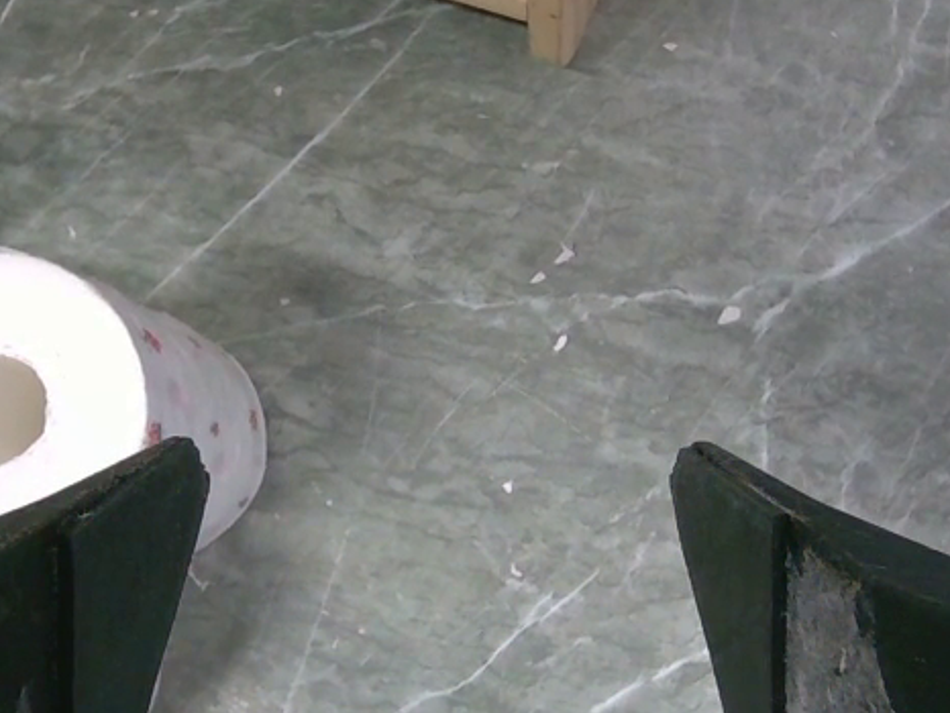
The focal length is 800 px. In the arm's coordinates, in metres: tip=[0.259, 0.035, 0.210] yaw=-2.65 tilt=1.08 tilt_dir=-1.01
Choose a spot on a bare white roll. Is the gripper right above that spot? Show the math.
Bare white roll: at (7, 377)
Spot straight below the gripper: (512, 484)
Offset right in the image ≈ -0.158 m
Offset up in the image ≈ 0.030 m
Image right, in the arm's axes = (cos(yaw), sin(yaw)) = (cos(-2.65), sin(-2.65)) = (-0.882, -0.472)
Image up, in the arm's axes = (-sin(yaw), cos(yaw)) = (0.472, -0.882)
Move = offset right × image right + offset up × image up = -0.158 × (-0.882, -0.472) + 0.030 × (0.472, -0.882) = (0.154, 0.048) m
Goal = tip + move = (0.259, 0.035) + (0.154, 0.048) = (0.413, 0.083) m
Distance to move = √(0.154² + 0.048²) = 0.161 m
Lined up (within 0.02 m)? 0.161 ≥ 0.02, so no
